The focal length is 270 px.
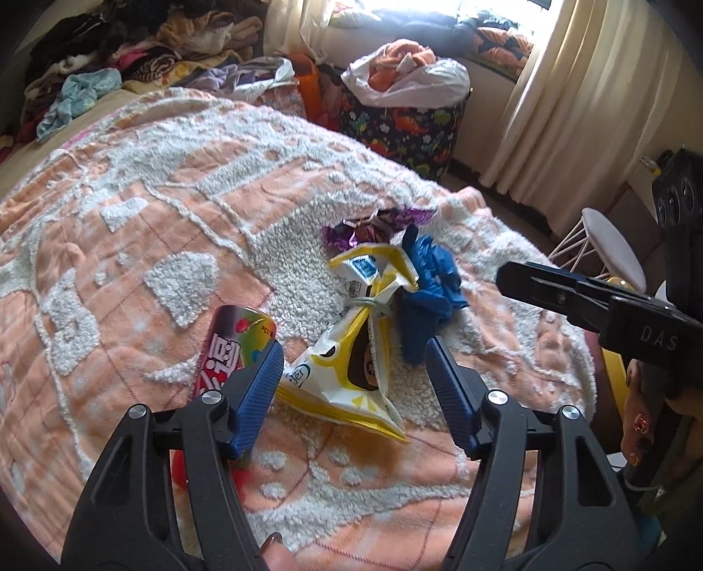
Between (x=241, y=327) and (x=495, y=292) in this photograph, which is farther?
(x=495, y=292)

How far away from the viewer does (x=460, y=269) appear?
21.8cm

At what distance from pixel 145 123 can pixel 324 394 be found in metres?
0.48

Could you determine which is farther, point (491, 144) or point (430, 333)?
point (491, 144)

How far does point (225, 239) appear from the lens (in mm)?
170

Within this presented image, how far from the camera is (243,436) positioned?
6.6cm

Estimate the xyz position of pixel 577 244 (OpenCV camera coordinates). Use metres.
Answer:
(0.708, -0.111, 0.622)

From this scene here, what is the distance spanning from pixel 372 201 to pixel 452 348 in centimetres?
13.7

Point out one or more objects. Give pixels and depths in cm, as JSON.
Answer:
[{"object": "candy pack", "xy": [233, 347], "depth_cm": 11.0}, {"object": "yellow snack bag", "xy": [351, 377], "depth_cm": 13.1}, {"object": "blanket", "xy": [131, 245], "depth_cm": 15.5}, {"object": "purple wrapper", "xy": [377, 224], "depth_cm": 18.0}, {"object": "blue wad", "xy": [428, 285], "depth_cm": 14.9}]

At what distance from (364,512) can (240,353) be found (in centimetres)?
10.2

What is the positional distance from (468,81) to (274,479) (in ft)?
4.00

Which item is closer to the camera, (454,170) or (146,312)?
(146,312)

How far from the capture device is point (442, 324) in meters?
0.17

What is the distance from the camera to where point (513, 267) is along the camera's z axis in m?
0.12

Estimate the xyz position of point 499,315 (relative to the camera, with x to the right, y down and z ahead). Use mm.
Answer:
(120, 29, 196)

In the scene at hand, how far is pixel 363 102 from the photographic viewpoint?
812 millimetres

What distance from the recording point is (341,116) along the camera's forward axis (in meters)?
1.02

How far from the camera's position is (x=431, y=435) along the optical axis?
133 mm
